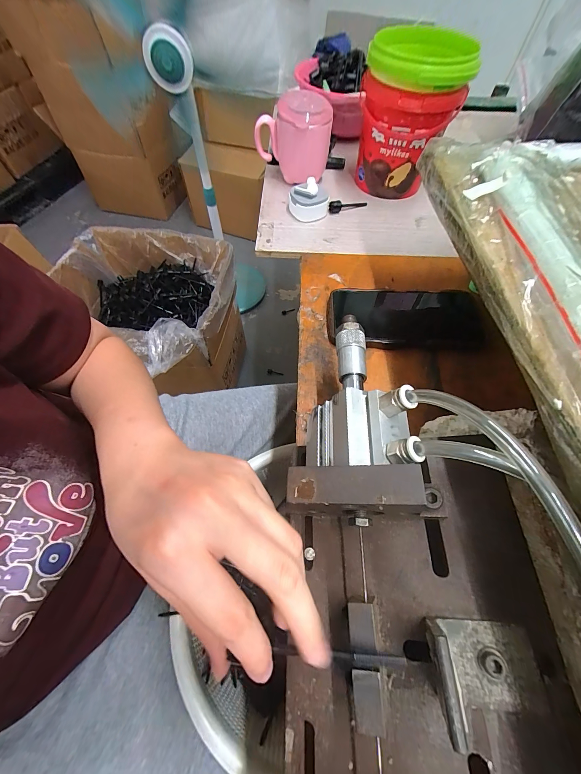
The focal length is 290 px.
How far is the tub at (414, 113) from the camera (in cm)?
42.5
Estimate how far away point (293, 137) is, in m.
0.411
